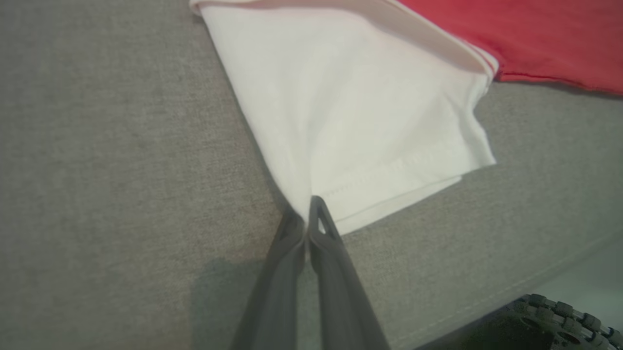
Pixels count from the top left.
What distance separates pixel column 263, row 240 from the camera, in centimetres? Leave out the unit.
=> 10
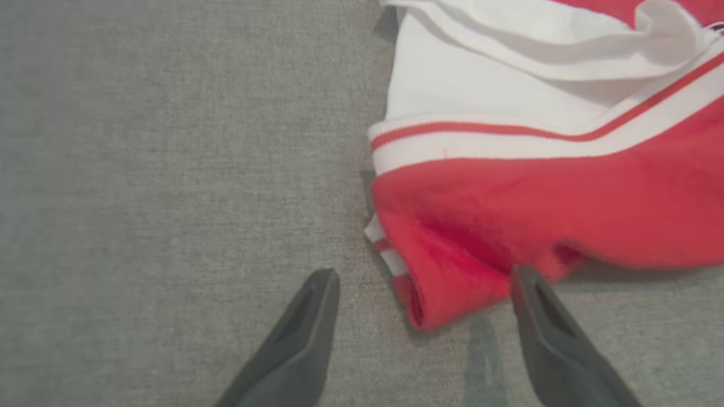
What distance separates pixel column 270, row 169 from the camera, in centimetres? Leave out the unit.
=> 13
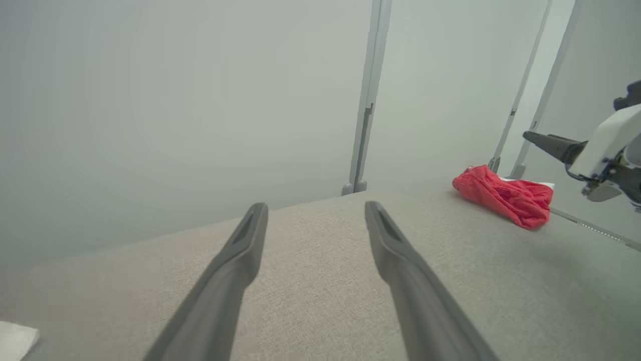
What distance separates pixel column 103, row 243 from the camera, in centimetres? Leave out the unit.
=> 53
